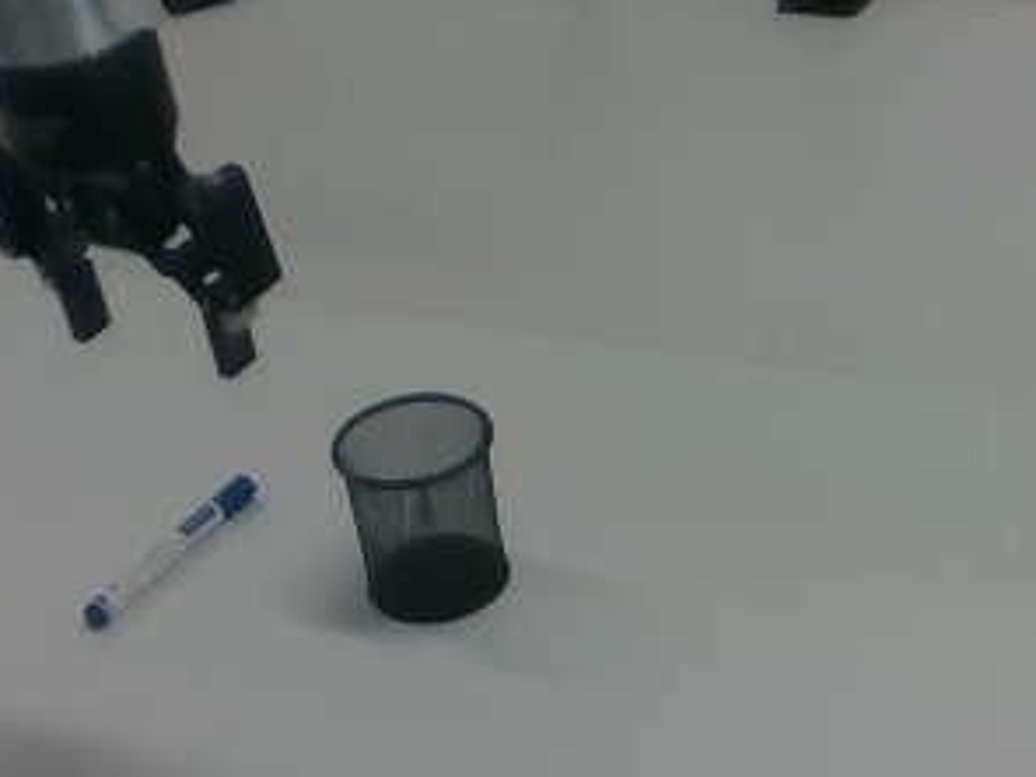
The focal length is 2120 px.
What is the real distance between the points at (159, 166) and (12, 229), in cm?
11.0
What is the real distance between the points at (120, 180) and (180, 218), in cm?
3.3
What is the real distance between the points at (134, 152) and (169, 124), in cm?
2.3
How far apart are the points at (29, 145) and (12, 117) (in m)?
0.014
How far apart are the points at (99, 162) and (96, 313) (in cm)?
13.3
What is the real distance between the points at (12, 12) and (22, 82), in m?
0.039
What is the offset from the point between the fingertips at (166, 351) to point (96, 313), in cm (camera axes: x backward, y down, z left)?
-1.9, -1.9, 3.7
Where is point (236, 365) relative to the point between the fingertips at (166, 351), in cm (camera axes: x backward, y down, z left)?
3.5, 0.8, -3.8
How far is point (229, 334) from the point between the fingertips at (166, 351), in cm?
5.8
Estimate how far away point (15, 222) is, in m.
0.987
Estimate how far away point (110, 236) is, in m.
0.955
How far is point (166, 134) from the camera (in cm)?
91.9
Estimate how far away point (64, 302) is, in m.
1.004
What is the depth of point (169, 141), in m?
0.922
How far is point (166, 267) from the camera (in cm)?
93.6
